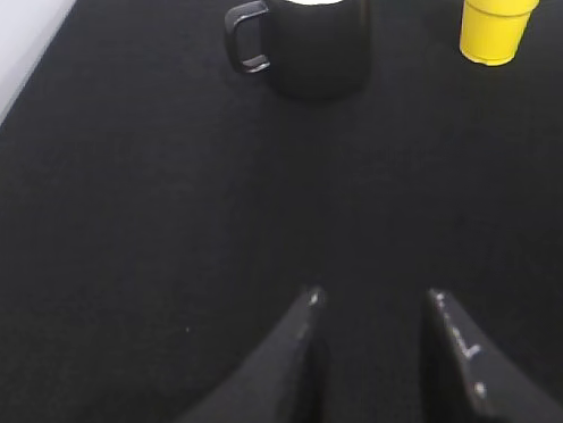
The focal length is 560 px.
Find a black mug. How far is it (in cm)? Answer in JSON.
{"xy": [311, 7], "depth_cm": 37.2}
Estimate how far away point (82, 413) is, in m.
0.27
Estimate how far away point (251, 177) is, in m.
0.37
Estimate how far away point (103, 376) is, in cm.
27.8
